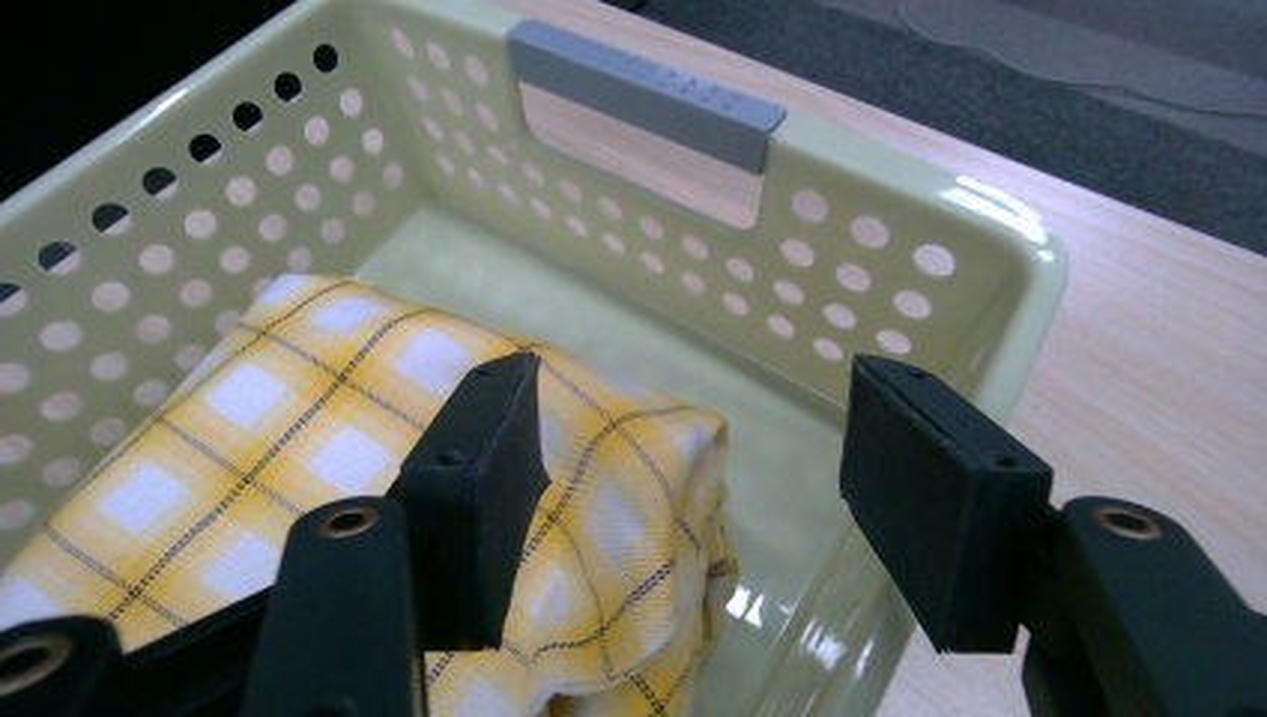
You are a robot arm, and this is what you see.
| breadth of the grey handle | 14 millimeters |
| further back: the basket or the cloth | the basket |
| 3D dist the basket near [345, 156] to the cloth near [282, 434] | 115 millimeters |
